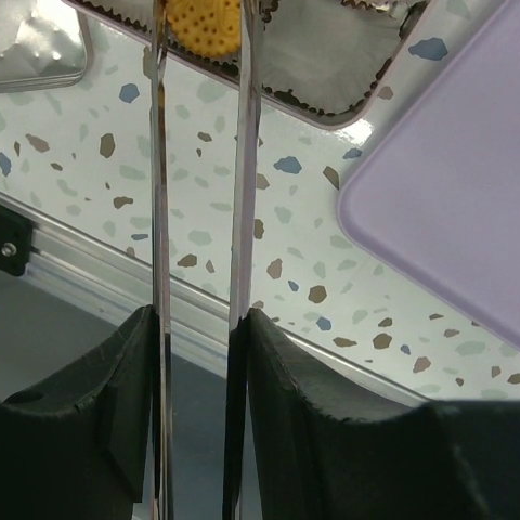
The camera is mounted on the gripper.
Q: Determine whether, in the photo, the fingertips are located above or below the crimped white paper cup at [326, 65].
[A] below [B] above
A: A
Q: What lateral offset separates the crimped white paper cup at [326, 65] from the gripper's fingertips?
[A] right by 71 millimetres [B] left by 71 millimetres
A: A
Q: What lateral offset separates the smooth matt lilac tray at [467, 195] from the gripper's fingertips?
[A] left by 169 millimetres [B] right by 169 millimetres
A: B
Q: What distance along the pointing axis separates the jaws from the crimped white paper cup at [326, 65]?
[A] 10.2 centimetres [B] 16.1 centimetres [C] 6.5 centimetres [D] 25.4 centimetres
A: B
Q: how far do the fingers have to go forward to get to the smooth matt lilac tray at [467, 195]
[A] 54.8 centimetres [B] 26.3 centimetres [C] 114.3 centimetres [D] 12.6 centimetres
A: D
